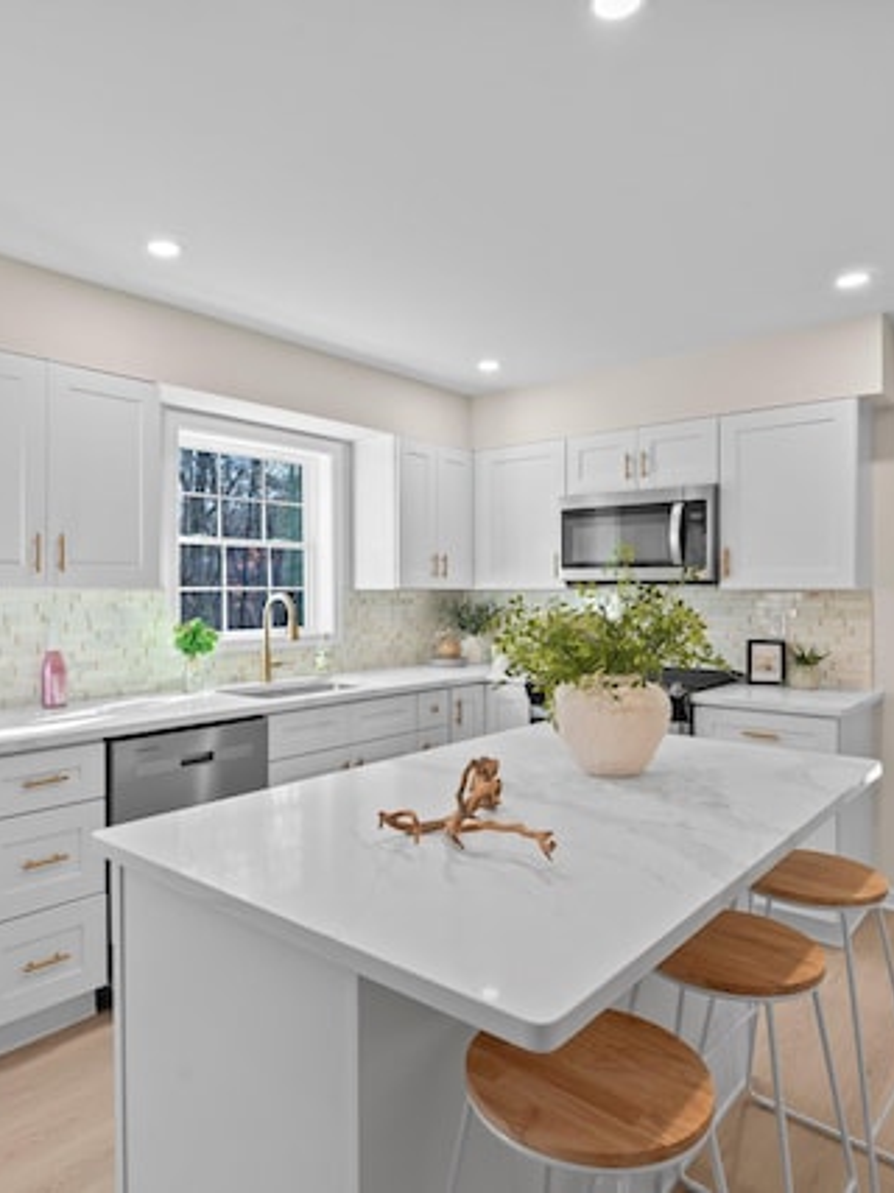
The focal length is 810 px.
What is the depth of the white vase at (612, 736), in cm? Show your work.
Endpoints: (553, 725), (670, 725)
True size ≈ 25.7 cm
Apparent size = 670 − 553 = 117 px
Depth = focal length × true size ÷ apparent size = 810 × 25.7 ÷ 117 = 177.9 cm
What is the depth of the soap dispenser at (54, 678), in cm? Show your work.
Endpoints: (49, 637), (49, 710)
True size ≈ 27.3 cm
Apparent size = 710 − 637 = 73 px
Depth = focal length × true size ÷ apparent size = 810 × 27.3 ÷ 73 = 302.9 cm
